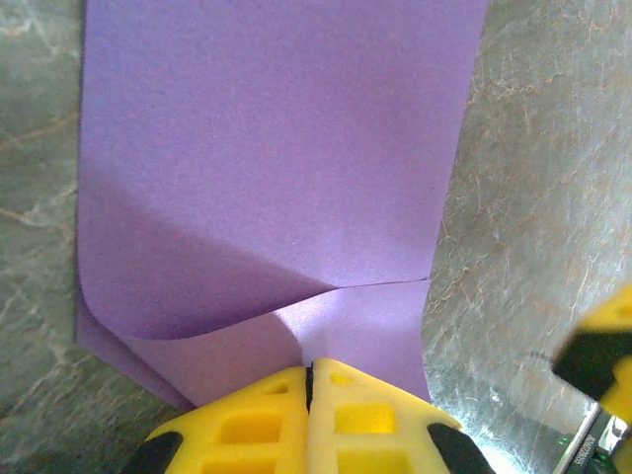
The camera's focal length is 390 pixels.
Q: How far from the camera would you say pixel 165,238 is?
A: Looks like 6.6 centimeters.
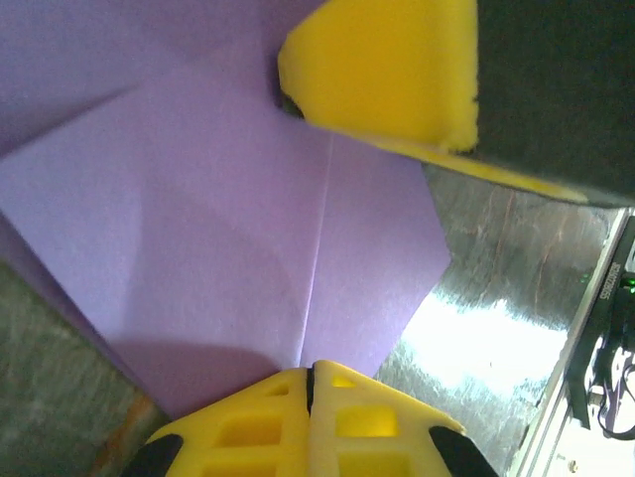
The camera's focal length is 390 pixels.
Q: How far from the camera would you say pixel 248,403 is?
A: Looks like 7.2 centimeters.
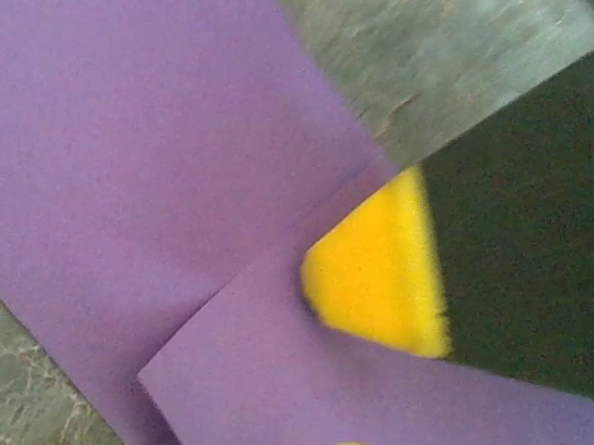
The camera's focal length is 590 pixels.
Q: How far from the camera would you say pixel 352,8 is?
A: Looks like 16.3 centimeters.
